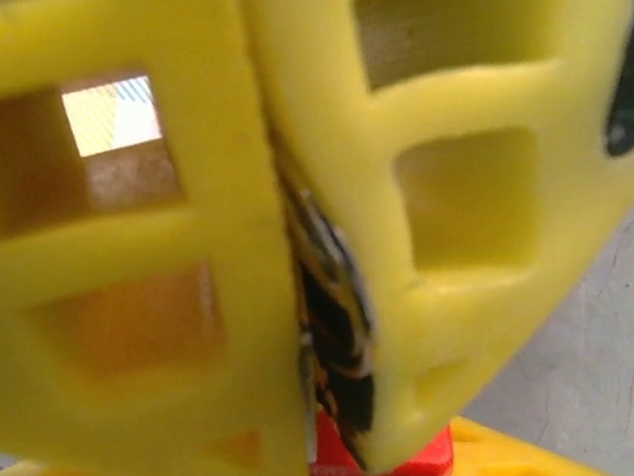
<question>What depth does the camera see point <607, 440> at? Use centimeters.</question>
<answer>approximately 20.6 cm</answer>
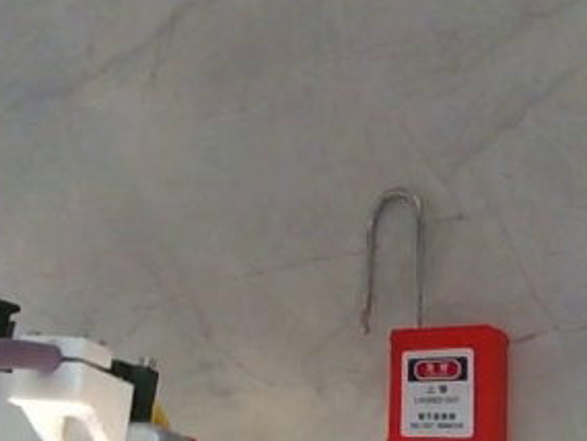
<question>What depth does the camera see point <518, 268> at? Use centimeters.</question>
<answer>approximately 29.0 cm</answer>
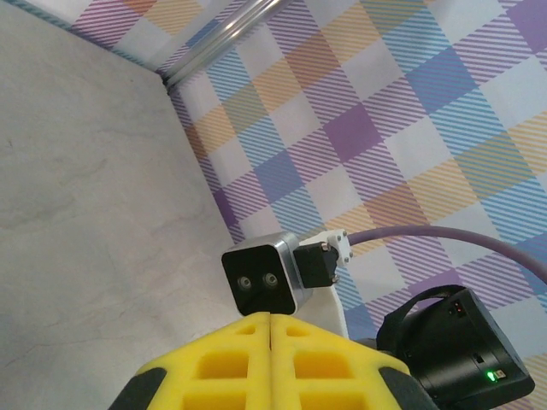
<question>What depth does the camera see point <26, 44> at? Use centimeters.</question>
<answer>approximately 45.3 cm</answer>
